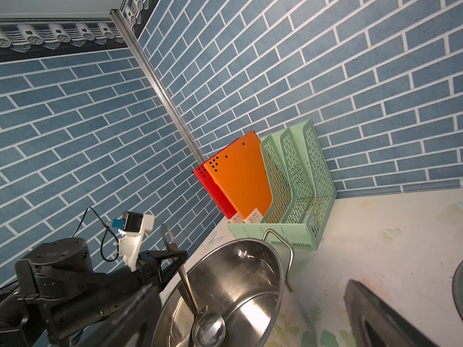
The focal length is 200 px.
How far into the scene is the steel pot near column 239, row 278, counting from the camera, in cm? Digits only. 49
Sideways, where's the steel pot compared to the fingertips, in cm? 2 left
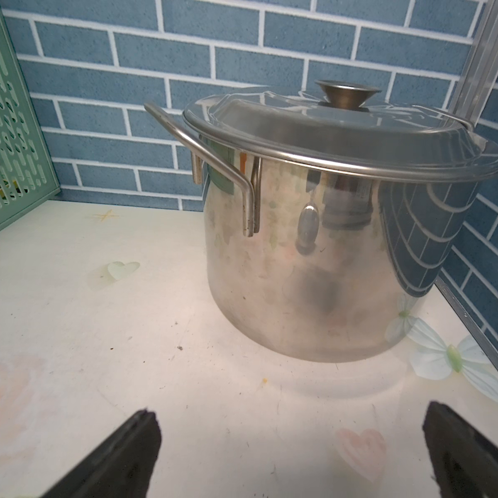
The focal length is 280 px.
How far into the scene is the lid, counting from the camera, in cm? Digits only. 18
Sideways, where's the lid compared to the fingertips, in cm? 2 right
